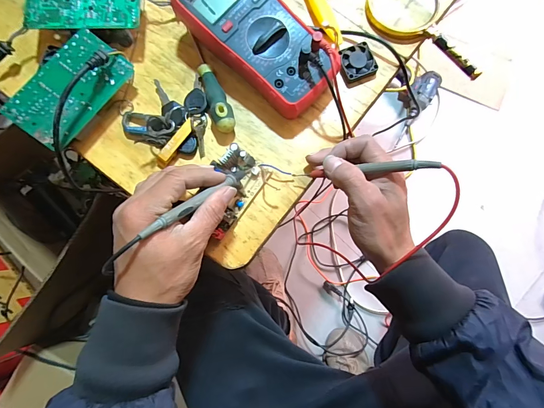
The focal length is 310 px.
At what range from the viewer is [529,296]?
0.85 metres

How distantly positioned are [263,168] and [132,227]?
0.506ft

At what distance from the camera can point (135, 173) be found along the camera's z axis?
36.7cm

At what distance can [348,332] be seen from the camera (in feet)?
2.69

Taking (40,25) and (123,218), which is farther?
(40,25)

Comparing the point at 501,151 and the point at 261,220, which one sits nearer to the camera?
the point at 261,220

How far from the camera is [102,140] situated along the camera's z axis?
1.227ft

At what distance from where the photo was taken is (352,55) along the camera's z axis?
0.37 metres

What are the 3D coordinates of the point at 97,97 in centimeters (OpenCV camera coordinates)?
(-18.9, -11.6, 35.5)

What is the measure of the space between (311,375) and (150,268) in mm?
275

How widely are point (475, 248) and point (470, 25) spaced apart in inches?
31.47

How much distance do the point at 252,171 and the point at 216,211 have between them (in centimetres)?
8.5

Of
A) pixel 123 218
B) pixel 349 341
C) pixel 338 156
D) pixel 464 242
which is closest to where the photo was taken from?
pixel 123 218

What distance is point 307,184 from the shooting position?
35.8 cm

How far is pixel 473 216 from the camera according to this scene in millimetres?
943

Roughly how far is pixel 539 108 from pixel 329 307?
2.879 feet

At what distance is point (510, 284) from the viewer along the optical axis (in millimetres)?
895

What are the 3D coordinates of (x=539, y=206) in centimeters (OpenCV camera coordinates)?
(79.1, 0.8, 87.9)

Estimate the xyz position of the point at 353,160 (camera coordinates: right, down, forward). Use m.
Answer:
(0.084, -0.044, 0.316)

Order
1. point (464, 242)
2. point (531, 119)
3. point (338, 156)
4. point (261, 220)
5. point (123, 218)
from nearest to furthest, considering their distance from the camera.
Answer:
point (123, 218), point (338, 156), point (261, 220), point (464, 242), point (531, 119)

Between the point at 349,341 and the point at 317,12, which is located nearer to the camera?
the point at 317,12

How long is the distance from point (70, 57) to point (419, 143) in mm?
885

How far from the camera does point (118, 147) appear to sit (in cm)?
37.3
